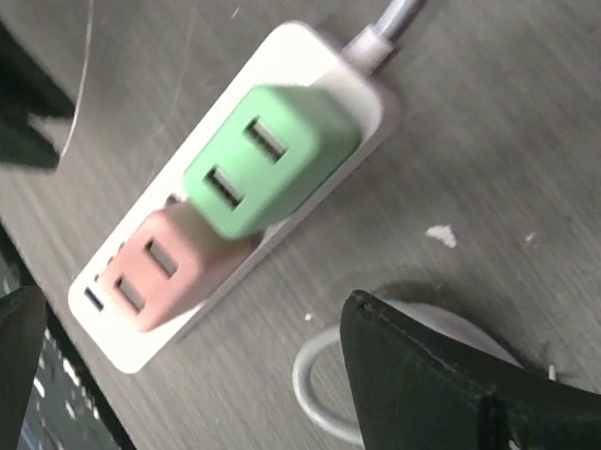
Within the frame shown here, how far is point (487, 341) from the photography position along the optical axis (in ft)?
0.68

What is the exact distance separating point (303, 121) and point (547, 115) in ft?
0.31

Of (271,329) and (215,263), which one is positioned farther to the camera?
(271,329)

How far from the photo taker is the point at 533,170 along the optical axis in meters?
0.20

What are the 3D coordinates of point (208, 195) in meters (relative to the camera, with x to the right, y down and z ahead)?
(-0.026, -0.008, 0.151)

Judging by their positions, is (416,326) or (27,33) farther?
(27,33)

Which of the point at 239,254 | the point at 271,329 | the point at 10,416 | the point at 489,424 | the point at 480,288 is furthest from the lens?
the point at 271,329

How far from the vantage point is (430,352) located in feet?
0.33

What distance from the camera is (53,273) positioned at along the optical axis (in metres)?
0.28

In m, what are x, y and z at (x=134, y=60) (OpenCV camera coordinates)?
(-0.074, -0.074, 0.235)

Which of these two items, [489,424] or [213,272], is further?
[213,272]

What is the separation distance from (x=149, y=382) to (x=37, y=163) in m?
0.13

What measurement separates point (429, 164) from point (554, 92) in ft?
0.14

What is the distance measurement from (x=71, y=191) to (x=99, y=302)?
2.60 inches

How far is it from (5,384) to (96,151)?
16.1 cm

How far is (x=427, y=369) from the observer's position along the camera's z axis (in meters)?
0.10

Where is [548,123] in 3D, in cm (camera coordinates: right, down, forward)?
(7.8, -3.3, 19.3)

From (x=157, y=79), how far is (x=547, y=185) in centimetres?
15.5

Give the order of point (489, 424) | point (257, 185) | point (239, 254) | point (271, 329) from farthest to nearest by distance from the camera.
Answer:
1. point (271, 329)
2. point (239, 254)
3. point (257, 185)
4. point (489, 424)

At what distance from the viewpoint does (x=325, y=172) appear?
163 mm

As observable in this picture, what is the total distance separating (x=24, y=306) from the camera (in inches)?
4.82

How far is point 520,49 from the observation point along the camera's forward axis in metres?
0.19

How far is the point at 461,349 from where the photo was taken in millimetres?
103
